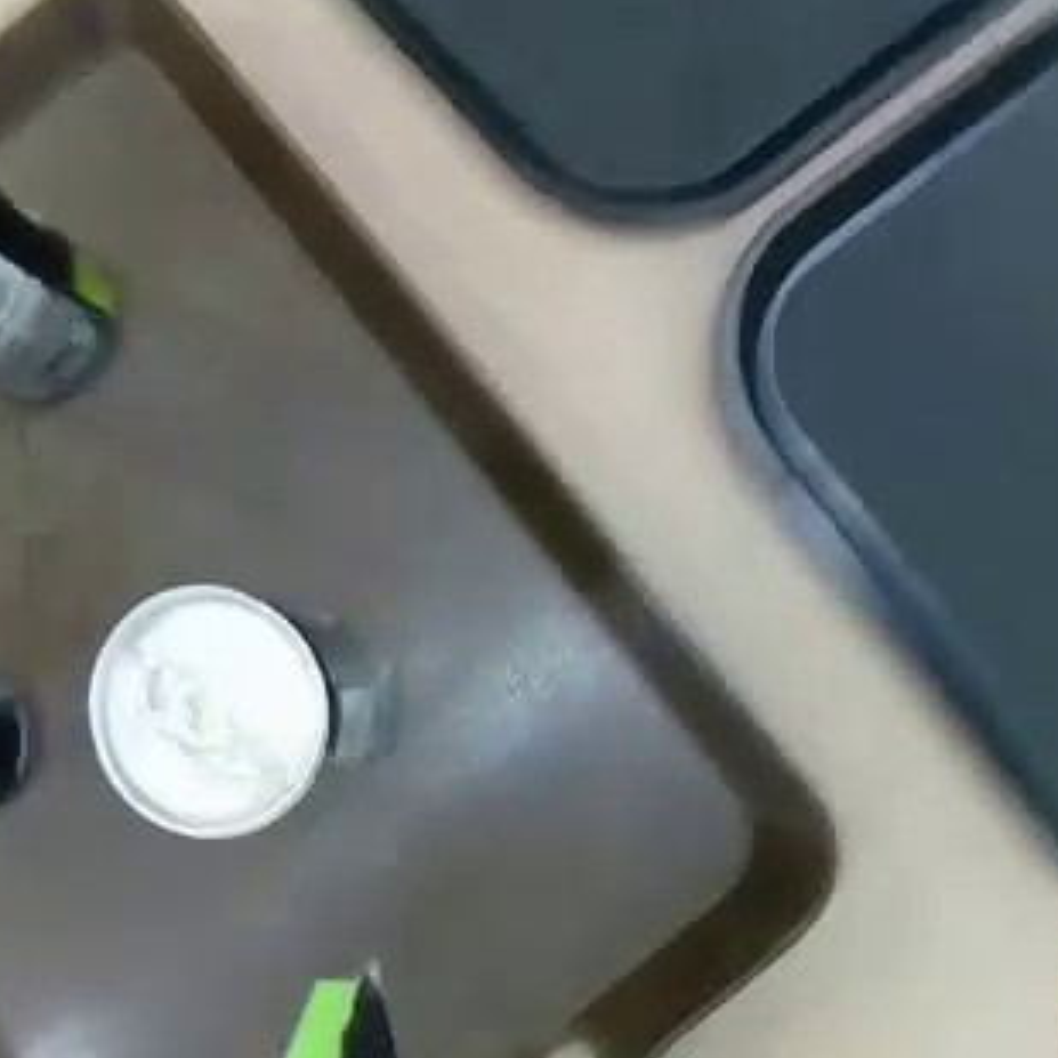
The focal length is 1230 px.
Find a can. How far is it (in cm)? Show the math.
Position in the image: (220, 713)
Opposite edges: (213, 587), (213, 837)
Apparent span = 837 - 587 = 250 px
Actual span ≈ 5.2 cm
Distance = focal length × actual span / apparent span = 1230 × 5.2 / 250 = 25.6 cm
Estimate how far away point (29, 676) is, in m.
0.349
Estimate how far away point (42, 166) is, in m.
0.350
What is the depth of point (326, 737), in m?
0.252
